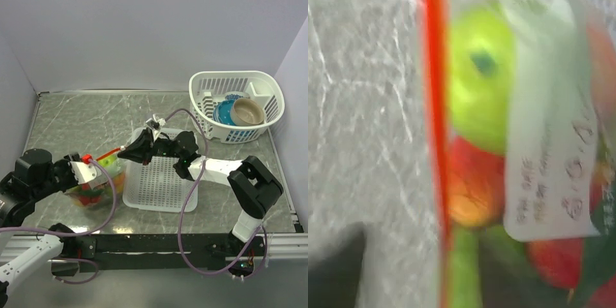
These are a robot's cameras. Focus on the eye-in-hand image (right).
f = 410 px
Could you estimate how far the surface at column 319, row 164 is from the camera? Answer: 59.8 centimeters
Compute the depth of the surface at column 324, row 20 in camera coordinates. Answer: 62.0 centimeters
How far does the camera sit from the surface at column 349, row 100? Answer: 57.7 centimeters
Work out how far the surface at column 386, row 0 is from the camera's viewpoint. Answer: 55.9 centimeters
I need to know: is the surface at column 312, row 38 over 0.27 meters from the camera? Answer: yes
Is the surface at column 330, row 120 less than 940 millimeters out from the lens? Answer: yes
